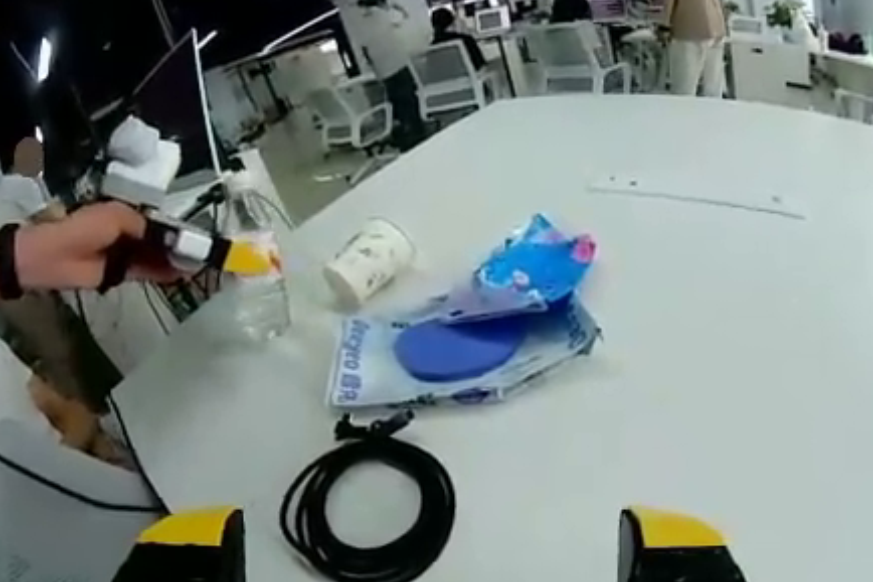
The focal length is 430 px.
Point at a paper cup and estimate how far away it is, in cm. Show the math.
Position in the image: (375, 256)
Opposite edges: (347, 244), (386, 283)
Apparent size = sqrt((386 - 347)^2 + (283 - 244)^2) = 55 px
Real size: about 5.7 cm
Depth = focal length * real size / apparent size = 430 * 5.7 / 55 = 44.6 cm
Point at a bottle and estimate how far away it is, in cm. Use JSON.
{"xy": [260, 295], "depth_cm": 39.8}
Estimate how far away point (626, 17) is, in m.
2.290
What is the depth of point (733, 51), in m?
1.765
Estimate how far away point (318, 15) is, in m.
4.180
